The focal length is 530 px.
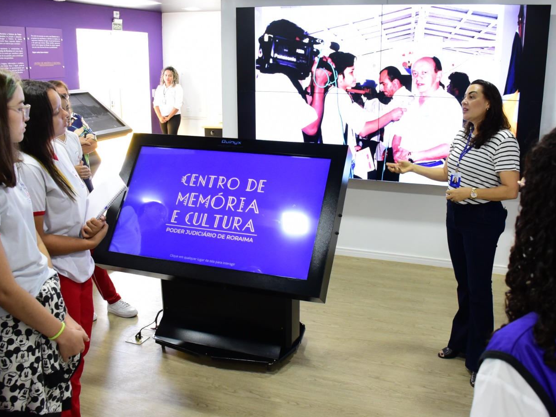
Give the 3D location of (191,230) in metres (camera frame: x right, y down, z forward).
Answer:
(-0.44, 0.11, 2.78)

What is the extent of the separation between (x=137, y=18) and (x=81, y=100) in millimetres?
5489

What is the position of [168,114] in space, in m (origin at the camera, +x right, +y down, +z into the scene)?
(-1.85, -1.59, 9.07)

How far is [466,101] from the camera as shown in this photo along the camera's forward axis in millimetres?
2818

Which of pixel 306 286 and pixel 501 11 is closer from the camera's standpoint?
pixel 306 286

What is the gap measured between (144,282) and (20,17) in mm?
5143

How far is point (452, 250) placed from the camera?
3028 millimetres

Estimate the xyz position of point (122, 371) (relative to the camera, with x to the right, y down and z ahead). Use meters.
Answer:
(-0.89, 0.93, 3.12)

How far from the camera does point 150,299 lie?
4133mm

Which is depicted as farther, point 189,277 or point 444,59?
point 444,59

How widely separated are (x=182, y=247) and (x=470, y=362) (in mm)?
1727

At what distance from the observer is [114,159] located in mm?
9109

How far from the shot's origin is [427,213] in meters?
4.72

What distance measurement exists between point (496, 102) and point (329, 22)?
7.02 ft

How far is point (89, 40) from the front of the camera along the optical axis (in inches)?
348

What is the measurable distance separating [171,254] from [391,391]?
1.38 m

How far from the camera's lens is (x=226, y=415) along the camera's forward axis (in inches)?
105

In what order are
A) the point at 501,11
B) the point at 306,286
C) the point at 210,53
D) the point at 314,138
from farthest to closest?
the point at 210,53
the point at 314,138
the point at 501,11
the point at 306,286

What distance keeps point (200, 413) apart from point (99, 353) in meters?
0.94

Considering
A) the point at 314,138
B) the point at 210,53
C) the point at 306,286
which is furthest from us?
the point at 210,53

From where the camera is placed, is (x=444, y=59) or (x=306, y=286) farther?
(x=444, y=59)

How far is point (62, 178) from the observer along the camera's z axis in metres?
2.15

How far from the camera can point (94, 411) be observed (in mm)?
2741
